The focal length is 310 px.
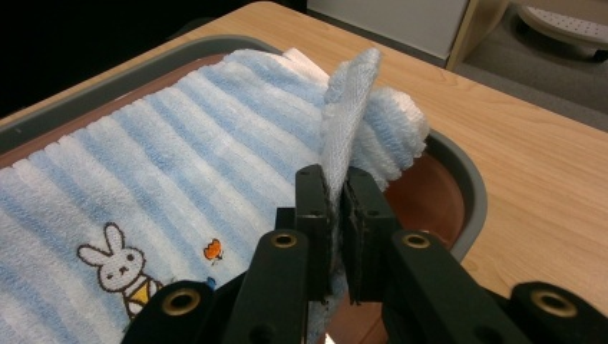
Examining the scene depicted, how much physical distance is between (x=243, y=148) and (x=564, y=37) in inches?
67.00

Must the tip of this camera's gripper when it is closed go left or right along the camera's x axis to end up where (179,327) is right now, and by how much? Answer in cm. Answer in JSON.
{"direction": "left", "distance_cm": 2.9}

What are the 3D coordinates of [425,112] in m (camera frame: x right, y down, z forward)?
(0.111, -0.054, 0.284)

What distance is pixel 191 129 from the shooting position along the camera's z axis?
0.543 feet

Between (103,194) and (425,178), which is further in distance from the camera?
(425,178)

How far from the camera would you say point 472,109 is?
28.5 centimetres

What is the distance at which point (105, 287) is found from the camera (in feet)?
0.40

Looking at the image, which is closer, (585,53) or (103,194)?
(103,194)

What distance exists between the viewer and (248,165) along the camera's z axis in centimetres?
15.3

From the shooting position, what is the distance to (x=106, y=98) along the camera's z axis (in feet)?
0.58

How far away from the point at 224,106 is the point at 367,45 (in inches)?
9.72

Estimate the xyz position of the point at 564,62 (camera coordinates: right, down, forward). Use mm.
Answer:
(1108, -465, 1314)

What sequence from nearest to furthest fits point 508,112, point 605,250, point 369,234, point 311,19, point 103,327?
point 369,234 → point 103,327 → point 605,250 → point 508,112 → point 311,19

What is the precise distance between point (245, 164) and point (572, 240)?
0.22m

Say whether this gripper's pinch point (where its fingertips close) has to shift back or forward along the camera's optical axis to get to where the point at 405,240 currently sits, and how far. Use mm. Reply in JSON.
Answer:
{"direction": "back", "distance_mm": 43}

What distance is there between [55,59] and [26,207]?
1.28 meters

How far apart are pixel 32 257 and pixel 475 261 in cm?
22.3

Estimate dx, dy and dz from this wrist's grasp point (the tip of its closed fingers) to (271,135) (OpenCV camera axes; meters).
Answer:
(-0.025, -0.025, 0.050)

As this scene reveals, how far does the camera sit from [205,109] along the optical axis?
0.17m

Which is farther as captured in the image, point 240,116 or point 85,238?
point 240,116

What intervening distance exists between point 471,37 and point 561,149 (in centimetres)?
122.0

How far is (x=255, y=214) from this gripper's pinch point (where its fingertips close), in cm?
3.6

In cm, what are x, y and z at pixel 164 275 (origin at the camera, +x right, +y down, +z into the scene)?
(-5.6, 4.2, 12.4)

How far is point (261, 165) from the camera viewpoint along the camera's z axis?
5.94 inches

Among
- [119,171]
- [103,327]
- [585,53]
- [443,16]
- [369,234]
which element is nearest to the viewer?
[369,234]

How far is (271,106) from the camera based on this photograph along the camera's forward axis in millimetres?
171

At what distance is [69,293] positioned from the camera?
0.12m
